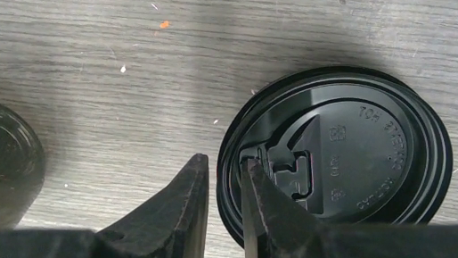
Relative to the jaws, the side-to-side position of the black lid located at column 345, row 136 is 5.0 cm to the right.
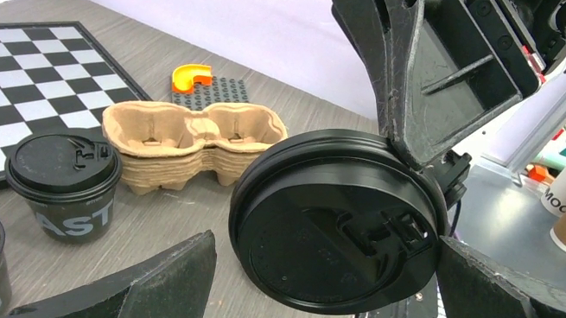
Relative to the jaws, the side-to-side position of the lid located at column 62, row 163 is 24.0 cm to the left.
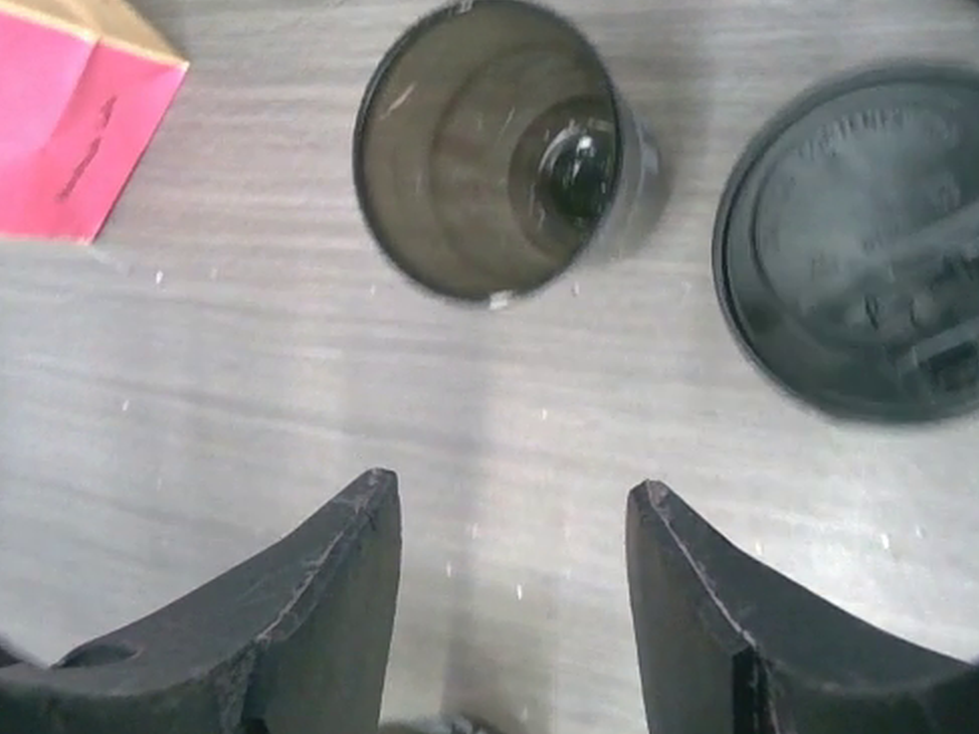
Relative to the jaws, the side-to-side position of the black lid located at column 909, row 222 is 9.3 cm to the right.
